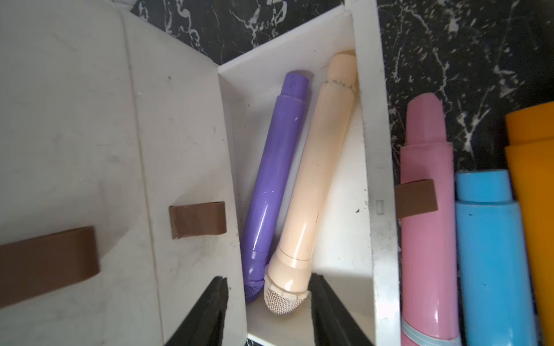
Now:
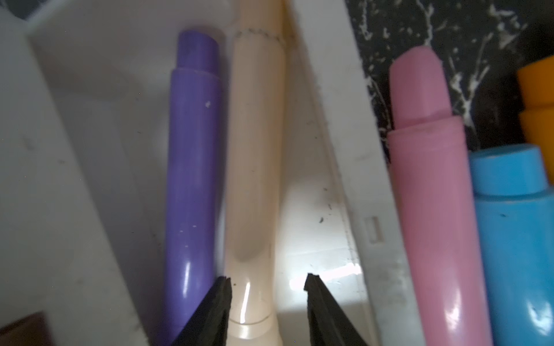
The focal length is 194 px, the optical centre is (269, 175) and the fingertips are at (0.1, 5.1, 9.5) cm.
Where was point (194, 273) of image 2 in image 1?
[266, 220]
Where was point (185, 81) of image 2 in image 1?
[285, 103]
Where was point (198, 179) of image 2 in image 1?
[279, 163]
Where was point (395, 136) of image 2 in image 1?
[404, 150]
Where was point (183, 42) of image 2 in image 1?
[288, 79]
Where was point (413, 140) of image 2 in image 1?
[414, 154]
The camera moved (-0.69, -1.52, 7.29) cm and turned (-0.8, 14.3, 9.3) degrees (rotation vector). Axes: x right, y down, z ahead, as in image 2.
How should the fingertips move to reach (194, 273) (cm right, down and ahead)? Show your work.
Match in image 1: (266, 220)
Lens distortion: small
Without the rotation = (266, 220) rotated by (0.8, -14.3, -9.3) degrees = (224, 222)
Shift in y = 222 − 273 = -51 px
Pixels from centre = 222 − 175 = 47 px
Depth = (focal length × move down − pixels from centre × move ahead) / shift = (194 × (-1.52) − 47 × 7.29) / (-51) = (-294.88 − 342.63) / (-51) = -637.51 / (-51) = 12.5 cm
Right of the camera ≈ -4.8 cm
Down from the camera ≈ 5.9 cm
From the fingertips = (right, down, depth) − fingertips = (-4.8, 5.9, 12.5) − (0.1, 5.1, 9.5) = (-4.9, 0.8, 3.0) cm
Between the fingers? no
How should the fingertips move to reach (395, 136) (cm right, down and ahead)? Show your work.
Match in image 1: (404, 150)
Lens distortion: small
Without the rotation = (404, 150) rotated by (0.8, -14.3, -9.3) degrees = (337, 135)
Shift in x = 337 − 395 = -58 px
Pixels from centre = 337 − 269 = 68 px
Depth = (focal length × move right − pixels from centre × move ahead) / shift = (194 × (-0.69) − 68 × 7.29) / (-58) = (-133.86 − 495.72) / (-58) = -629.58 / (-58) = 10.9 cm
Right of the camera = (x − centre x) × depth / focal length = (395 − 269) × 10.9 / 194 = 7.1 cm
Down from the camera = (y − centre y) × depth / focal length = (136 − 175) × 10.9 / 194 = -2.2 cm
From the fingertips = (right, down, depth) − fingertips = (7.1, -2.2, 10.9) − (0.1, 5.1, 9.5) = (7.0, -7.3, 1.4) cm
Between the fingers? no
